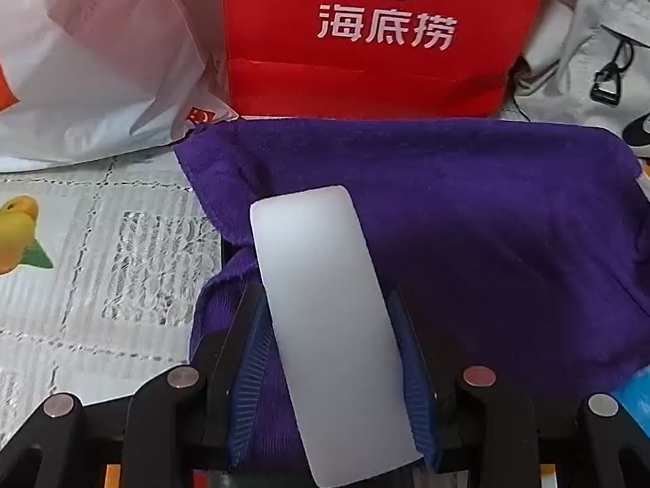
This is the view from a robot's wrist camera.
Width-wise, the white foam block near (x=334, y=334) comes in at 30 millimetres.
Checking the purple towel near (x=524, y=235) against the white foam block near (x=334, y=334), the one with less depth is the white foam block.
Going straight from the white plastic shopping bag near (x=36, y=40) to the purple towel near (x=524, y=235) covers 329 millimetres.
